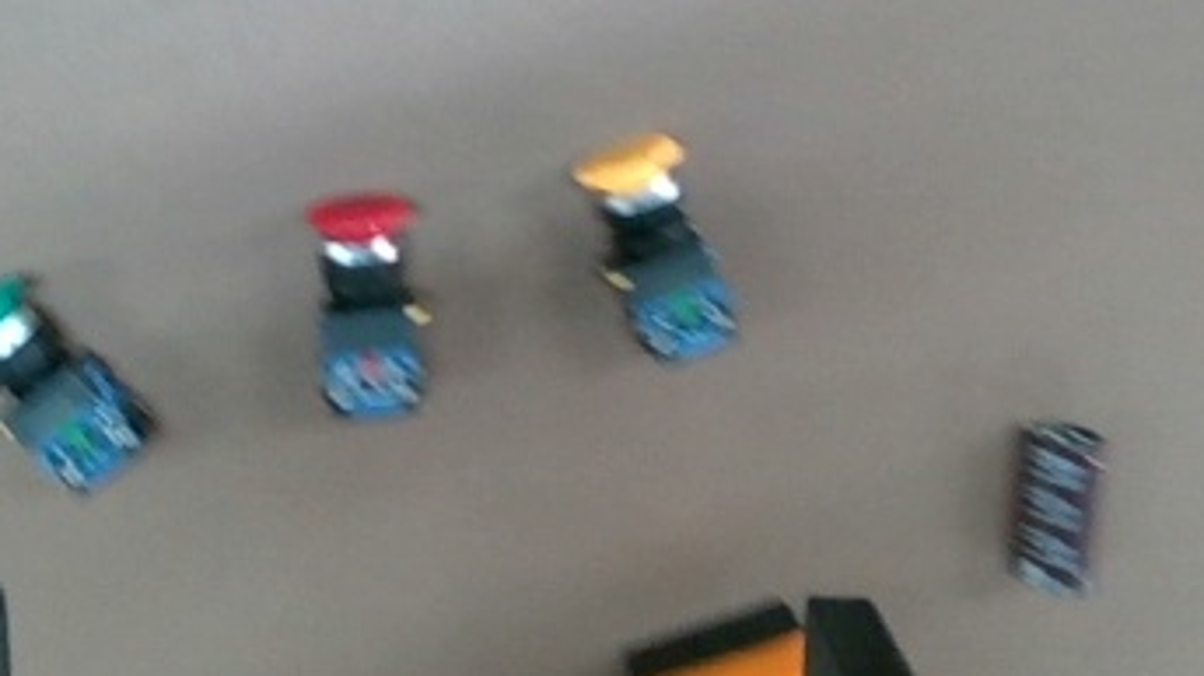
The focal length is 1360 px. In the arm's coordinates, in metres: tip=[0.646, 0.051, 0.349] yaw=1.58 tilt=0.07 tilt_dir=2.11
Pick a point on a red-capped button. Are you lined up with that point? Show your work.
Red-capped button: pixel (355, 218)
Where the gripper would land: (413, 221)
Offset right in the picture ≈ -0.021 m
Offset up in the picture ≈ 0.004 m
Picture right, in the arm's axes = (cos(yaw), sin(yaw)) = (cos(1.58), sin(1.58)) = (-0.009, 1.000)
Picture up, in the arm's axes = (-sin(yaw), cos(yaw)) = (-1.000, -0.009)
Move = offset right * picture right + offset up * picture up = -0.021 * (-0.009, 1.000) + 0.004 * (-1.000, -0.009) = (-0.004, -0.021) m
Goal = tip + move = (0.646, 0.051) + (-0.004, -0.021) = (0.642, 0.030) m
Length of the move = sqrt((-0.004)^2 + (-0.021)^2) = 0.021 m
Lined up (within 0.02 m)? 0.021 >= 0.02, so no
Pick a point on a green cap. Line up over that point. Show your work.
Green cap: pixel (5, 292)
Where the gripper would land: (413, 221)
Offset right in the picture ≈ -0.150 m
Offset up in the picture ≈ -0.021 m
Picture right, in the arm's axes = (cos(yaw), sin(yaw)) = (cos(1.58), sin(1.58)) = (-0.009, 1.000)
Picture up, in the arm's axes = (-sin(yaw), cos(yaw)) = (-1.000, -0.009)
Move = offset right * picture right + offset up * picture up = -0.150 * (-0.009, 1.000) + (-0.021) * (-1.000, -0.009) = (0.022, -0.150) m
Goal = tip + move = (0.646, 0.051) + (0.022, -0.150) = (0.668, -0.099) m
Length of the move = sqrt(0.022^2 + (-0.150)^2) = 0.152 m
Lined up before the move (within 0.02 m)? 0.152 >= 0.02, so no
